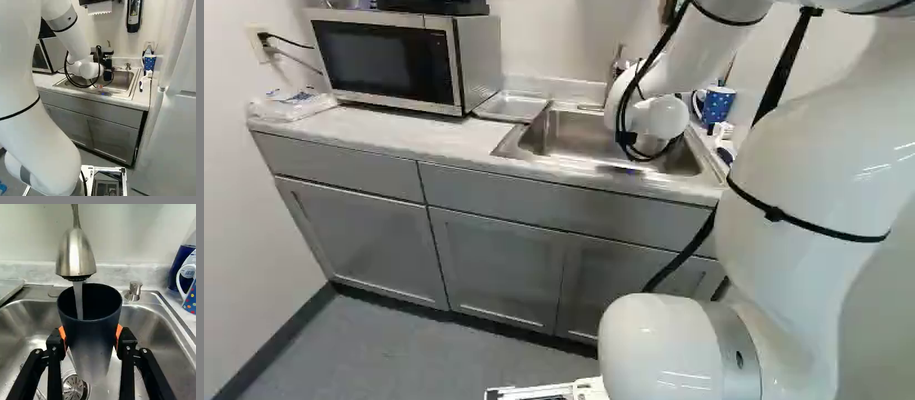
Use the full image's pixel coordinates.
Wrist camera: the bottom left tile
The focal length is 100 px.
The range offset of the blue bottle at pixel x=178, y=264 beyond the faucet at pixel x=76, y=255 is 21.4cm.
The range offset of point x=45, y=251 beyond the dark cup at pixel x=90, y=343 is 27.6cm.
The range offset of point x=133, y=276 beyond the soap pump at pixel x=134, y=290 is 7.1cm.
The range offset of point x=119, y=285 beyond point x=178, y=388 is 22.3cm.
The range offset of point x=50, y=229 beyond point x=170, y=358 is 9.1cm.
